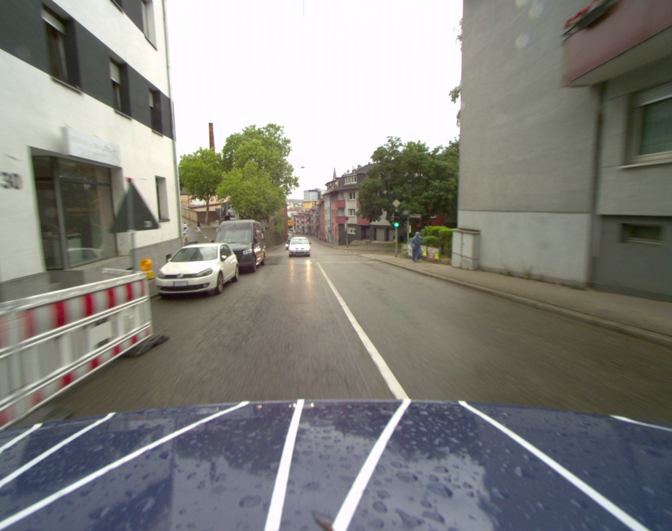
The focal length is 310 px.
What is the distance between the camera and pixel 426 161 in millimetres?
32669

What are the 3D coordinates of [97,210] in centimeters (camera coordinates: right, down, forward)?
(-724, -164, 866)

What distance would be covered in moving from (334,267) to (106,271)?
10201 mm

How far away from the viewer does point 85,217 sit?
9.29 meters

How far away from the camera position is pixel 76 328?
123 inches

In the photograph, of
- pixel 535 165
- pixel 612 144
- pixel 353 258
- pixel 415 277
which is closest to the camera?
pixel 612 144

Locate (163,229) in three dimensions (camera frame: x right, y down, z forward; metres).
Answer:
(-6.74, -1.37, 11.45)

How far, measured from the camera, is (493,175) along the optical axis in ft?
35.8

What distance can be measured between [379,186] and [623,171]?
32.3 m

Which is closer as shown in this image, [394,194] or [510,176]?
[510,176]

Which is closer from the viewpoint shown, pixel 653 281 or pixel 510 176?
pixel 653 281

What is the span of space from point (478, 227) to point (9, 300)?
13192 millimetres

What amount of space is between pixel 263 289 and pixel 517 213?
8.05 metres

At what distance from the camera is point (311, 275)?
1339cm

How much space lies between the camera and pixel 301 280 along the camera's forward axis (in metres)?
12.1

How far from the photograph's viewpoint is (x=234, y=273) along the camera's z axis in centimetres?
1073

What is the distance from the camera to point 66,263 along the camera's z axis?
695 cm

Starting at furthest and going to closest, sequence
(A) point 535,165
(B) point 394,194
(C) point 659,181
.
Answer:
(B) point 394,194 → (A) point 535,165 → (C) point 659,181

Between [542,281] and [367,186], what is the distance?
27.0 m

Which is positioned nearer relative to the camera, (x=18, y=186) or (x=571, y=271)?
(x=18, y=186)

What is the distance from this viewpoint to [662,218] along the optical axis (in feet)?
20.6

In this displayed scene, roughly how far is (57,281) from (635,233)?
1272 cm

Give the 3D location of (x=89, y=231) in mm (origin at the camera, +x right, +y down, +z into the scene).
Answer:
(-8111, -1073, 9404)
